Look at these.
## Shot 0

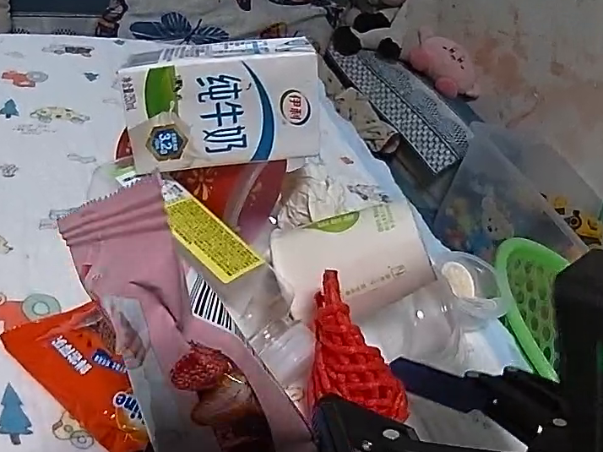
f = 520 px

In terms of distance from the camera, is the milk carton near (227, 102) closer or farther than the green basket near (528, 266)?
Closer

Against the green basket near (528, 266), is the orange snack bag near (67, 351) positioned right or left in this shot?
Left

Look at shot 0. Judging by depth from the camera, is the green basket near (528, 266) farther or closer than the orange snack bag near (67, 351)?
Farther

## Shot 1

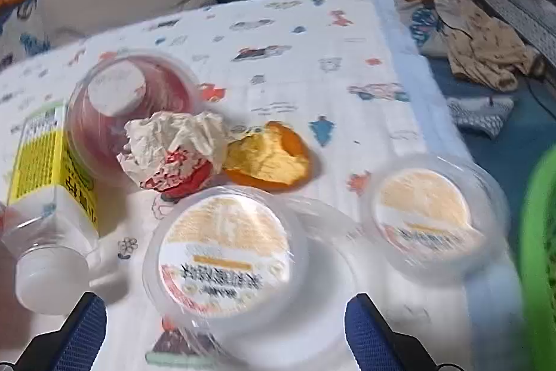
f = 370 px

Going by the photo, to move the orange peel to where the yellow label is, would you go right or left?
Left

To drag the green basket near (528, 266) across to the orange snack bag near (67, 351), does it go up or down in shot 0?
Down

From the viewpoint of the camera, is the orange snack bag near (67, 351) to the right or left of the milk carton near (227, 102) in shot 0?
Left

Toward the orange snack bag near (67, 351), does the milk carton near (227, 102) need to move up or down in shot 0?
Down

